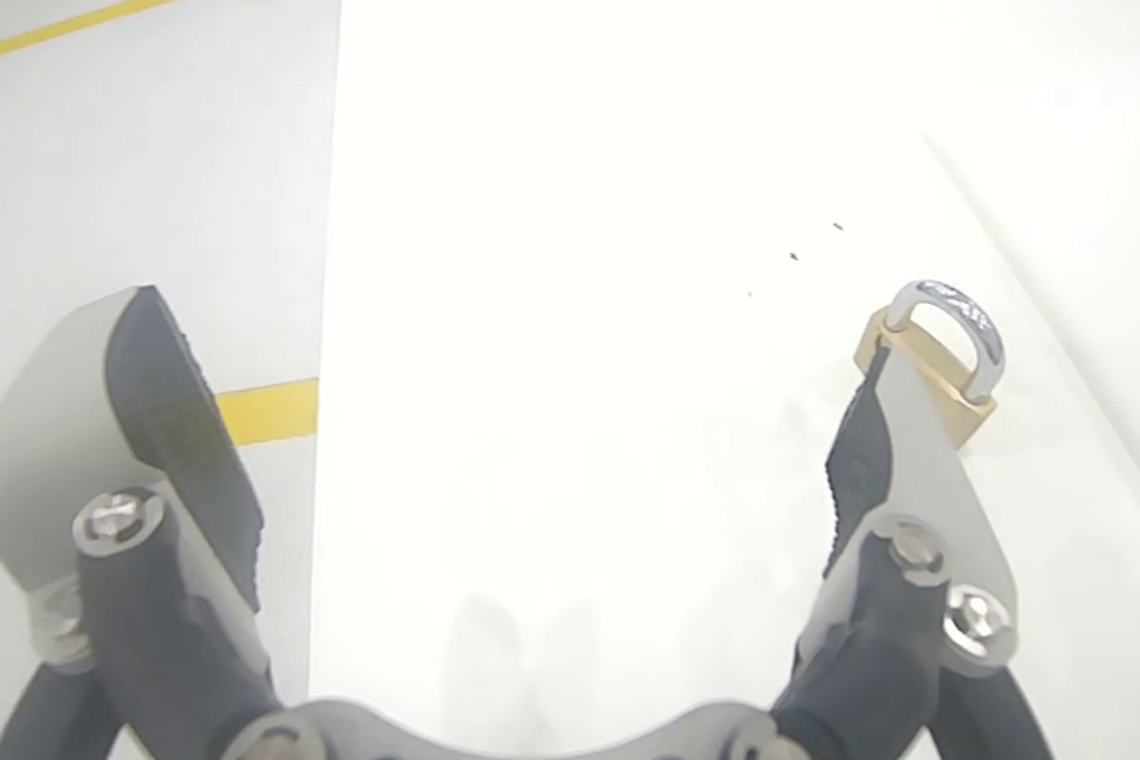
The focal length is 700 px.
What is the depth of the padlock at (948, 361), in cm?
19.9
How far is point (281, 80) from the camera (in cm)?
172.7
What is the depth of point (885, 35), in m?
0.329
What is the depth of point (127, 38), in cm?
203.5
